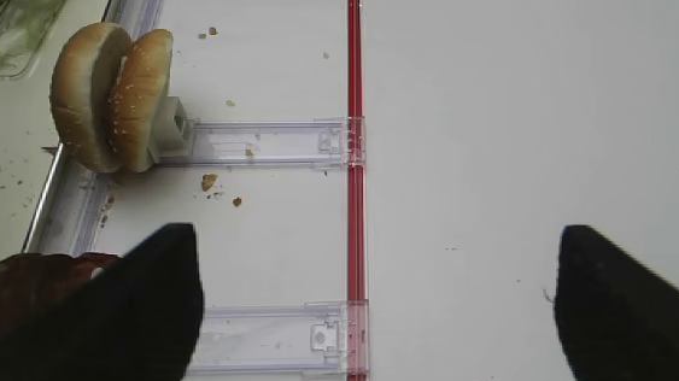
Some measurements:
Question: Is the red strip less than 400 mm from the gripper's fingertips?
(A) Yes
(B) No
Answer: A

